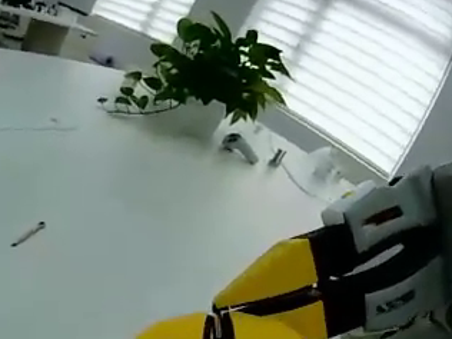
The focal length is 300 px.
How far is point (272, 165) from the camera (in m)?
1.061
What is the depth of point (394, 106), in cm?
201.6
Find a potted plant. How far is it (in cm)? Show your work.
Pixel: (208, 79)
Endpoints: (156, 60), (283, 97)
Apparent span = √((283 - 156)² + (97 - 60)²) = 132 px
True span ≈ 35.9 cm
Distance = focal length · true span / apparent span = 300 · 35.9 / 132 = 81.6 cm
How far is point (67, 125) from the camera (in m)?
0.527
